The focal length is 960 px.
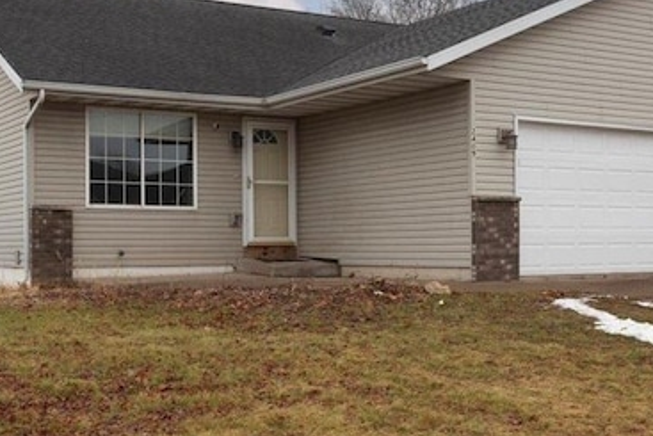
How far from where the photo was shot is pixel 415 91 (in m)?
13.7

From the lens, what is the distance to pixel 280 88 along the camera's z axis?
1564 cm

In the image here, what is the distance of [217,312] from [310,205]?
643cm

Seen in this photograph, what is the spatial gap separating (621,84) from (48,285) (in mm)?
8683

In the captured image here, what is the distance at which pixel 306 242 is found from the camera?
16094 millimetres

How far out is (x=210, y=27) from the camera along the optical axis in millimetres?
18216

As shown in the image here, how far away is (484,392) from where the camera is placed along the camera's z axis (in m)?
6.81

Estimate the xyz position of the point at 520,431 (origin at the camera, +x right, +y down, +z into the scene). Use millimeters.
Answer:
(1182, 1304, 5984)

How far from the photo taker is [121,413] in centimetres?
624

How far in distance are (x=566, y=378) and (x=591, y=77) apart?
7541 mm

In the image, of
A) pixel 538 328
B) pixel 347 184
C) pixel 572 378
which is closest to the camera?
pixel 572 378

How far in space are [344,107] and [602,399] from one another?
9.06 m

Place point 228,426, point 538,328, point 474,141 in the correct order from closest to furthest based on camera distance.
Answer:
point 228,426 → point 538,328 → point 474,141

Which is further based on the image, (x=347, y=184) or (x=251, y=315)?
(x=347, y=184)

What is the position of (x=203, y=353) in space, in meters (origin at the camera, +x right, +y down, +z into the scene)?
(-1.00, 1.10, 7.79)

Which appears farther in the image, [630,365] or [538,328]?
[538,328]

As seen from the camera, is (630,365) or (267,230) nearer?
(630,365)

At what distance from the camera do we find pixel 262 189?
16.0m

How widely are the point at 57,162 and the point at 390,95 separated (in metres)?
4.97

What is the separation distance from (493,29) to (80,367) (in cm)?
767

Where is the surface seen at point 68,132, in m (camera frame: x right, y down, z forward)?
(-3.82, -1.26, 14.05)

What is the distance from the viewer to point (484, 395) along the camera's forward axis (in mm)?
6709

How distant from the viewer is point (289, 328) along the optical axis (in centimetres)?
898
